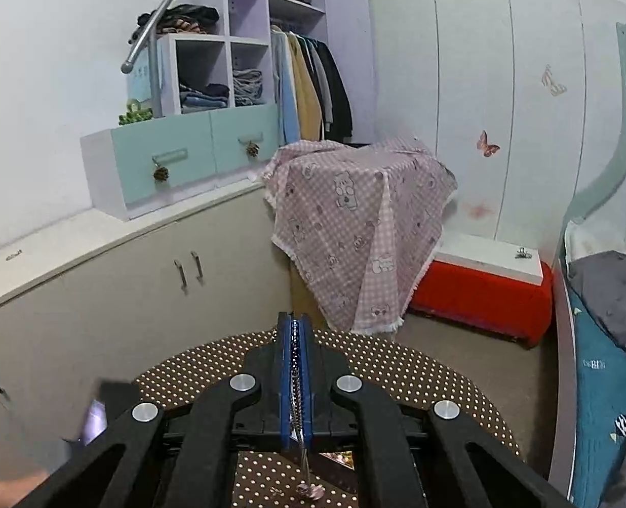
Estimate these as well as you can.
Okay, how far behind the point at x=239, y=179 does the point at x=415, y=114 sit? about 28.1 cm
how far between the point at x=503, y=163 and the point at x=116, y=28 about 185.2 cm
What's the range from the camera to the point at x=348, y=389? about 7.7 cm
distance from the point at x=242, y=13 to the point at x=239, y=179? about 78.5 cm
